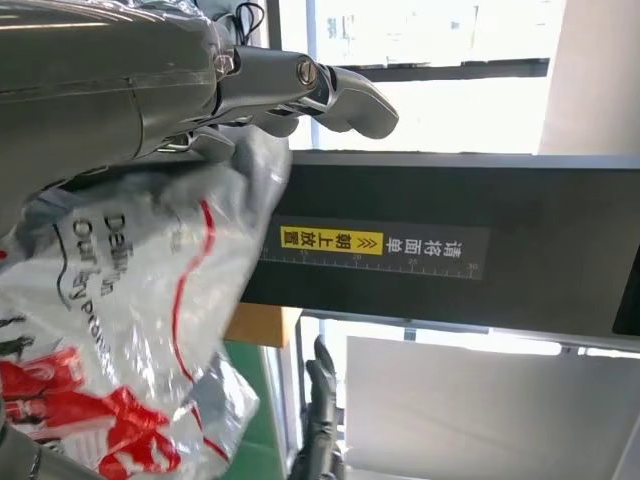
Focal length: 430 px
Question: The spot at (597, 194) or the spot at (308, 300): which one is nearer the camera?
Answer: the spot at (597, 194)

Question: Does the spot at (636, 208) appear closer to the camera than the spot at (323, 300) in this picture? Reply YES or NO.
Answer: YES

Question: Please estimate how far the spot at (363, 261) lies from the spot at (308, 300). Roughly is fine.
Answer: 7 cm

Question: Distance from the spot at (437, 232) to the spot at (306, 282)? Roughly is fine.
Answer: 13 cm

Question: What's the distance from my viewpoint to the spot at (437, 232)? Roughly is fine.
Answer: 37 cm

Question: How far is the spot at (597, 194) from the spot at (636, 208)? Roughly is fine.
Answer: 3 cm

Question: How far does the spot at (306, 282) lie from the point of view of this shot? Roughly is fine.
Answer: 42 cm

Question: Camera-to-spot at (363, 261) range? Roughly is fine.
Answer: 40 cm

